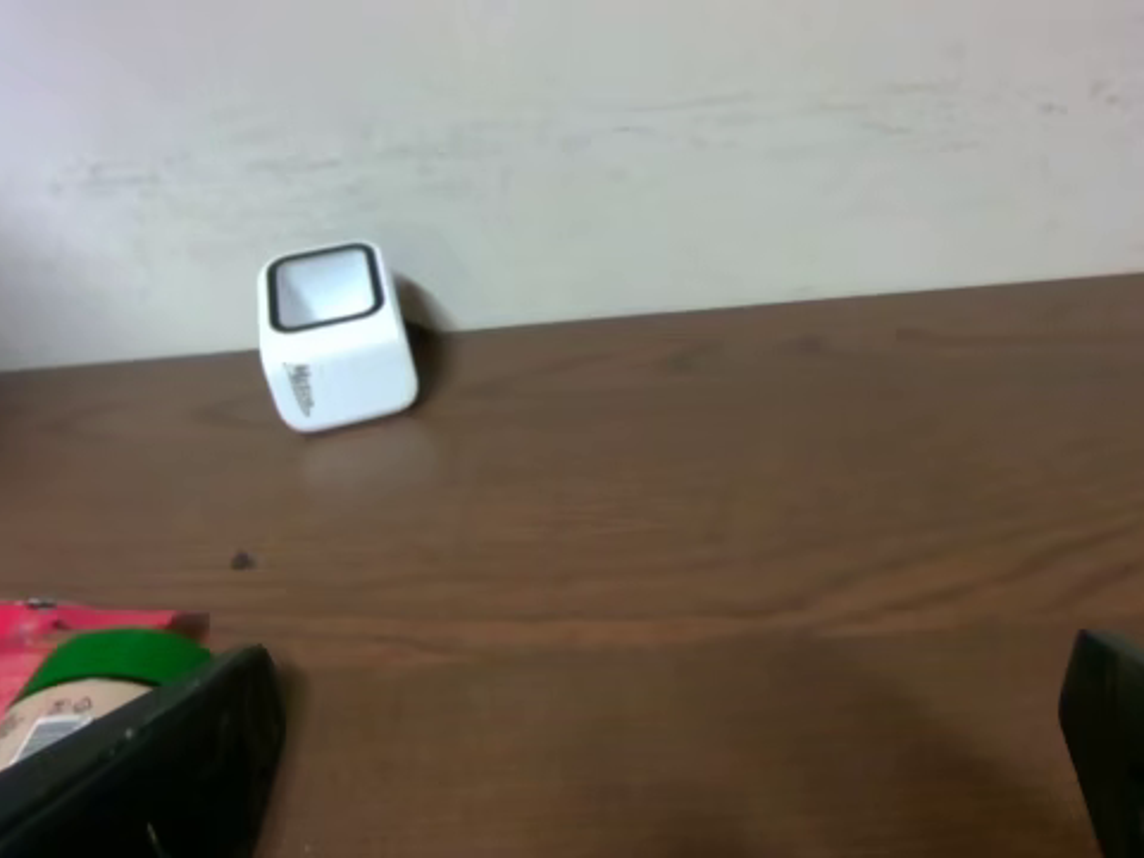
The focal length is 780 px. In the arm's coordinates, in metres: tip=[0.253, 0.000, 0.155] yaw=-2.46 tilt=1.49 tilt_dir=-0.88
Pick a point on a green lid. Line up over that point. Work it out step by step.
Green lid: pixel (146, 656)
Spot straight below the gripper: below the image
Gap right in the image ≈ -0.181 m
Gap up in the image ≈ 0.115 m
Image right, in the arm's axes = (cos(yaw), sin(yaw)) = (cos(-2.46), sin(-2.46)) = (-0.777, -0.630)
Image up, in the arm's axes = (-sin(yaw), cos(yaw)) = (0.630, -0.777)
Move = gap right · image right + gap up · image up = -0.181 · (-0.777, -0.630) + 0.115 · (0.630, -0.777) = (0.213, 0.025) m
Target = tip + move = (0.253, 0.000) + (0.213, 0.025) = (0.466, 0.025) m
Distance to move = √(0.213² + 0.025²) = 0.214 m
Lined up before moving (within 0.02 m)? 0.214 ≥ 0.02, so no
